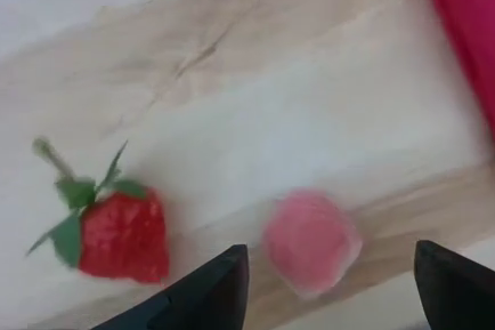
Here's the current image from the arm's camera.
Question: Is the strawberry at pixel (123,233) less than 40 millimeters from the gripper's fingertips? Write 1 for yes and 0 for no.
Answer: 0

